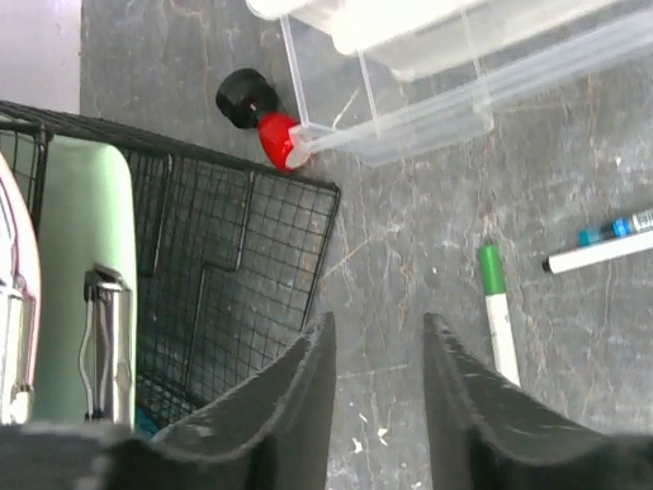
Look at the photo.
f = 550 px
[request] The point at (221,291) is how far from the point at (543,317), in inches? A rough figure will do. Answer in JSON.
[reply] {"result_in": 10}
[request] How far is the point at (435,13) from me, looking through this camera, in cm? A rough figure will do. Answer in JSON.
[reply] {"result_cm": 26}
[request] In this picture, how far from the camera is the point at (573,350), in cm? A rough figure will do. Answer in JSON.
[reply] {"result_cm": 30}
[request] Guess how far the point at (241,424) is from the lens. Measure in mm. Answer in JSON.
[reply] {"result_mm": 78}
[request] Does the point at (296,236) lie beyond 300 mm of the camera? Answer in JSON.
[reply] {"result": true}
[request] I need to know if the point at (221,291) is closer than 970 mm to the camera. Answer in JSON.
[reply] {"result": true}
